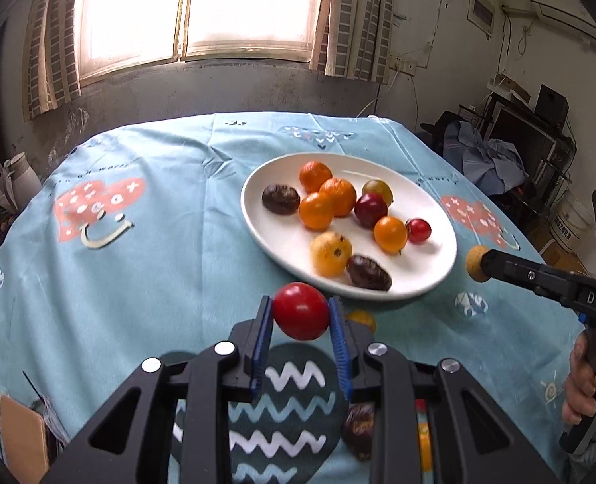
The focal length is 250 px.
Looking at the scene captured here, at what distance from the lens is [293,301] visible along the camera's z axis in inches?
4.47

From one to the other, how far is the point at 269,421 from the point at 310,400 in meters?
0.033

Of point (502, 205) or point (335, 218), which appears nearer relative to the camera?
point (335, 218)

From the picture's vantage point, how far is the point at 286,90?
922mm

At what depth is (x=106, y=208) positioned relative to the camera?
0.237 metres

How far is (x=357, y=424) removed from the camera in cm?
12.1

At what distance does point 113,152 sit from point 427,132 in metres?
1.371

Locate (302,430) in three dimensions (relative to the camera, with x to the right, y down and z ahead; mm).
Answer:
(3, 128, 130)

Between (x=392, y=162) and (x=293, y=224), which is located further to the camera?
(x=392, y=162)

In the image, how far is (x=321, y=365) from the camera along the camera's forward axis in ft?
0.550

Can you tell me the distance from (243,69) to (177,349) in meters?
1.031

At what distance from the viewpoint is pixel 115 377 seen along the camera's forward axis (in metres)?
0.125

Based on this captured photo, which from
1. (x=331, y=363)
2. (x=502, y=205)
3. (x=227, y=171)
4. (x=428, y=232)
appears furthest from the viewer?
(x=502, y=205)

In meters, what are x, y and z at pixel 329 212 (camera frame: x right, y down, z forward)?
(0.033, -0.031, 0.255)

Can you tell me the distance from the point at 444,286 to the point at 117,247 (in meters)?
0.353

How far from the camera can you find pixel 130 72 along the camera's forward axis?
2.098 feet

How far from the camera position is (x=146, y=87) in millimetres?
718

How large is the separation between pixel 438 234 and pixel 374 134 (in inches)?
13.30

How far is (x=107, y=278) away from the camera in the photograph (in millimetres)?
181

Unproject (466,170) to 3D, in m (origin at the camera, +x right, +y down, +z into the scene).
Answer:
(0.721, -0.306, 0.841)

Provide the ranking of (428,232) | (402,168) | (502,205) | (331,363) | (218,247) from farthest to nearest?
(502,205), (402,168), (428,232), (218,247), (331,363)

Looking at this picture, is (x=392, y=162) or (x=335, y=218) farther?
(x=392, y=162)

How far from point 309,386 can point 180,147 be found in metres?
0.403
